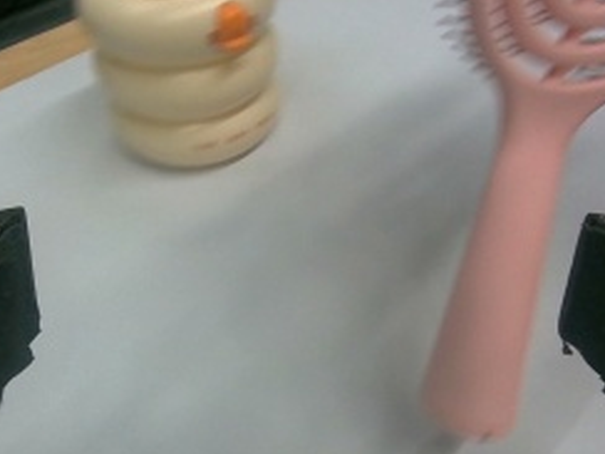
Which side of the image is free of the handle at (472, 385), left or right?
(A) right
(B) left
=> B
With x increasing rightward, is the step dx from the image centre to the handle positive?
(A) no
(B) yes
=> B
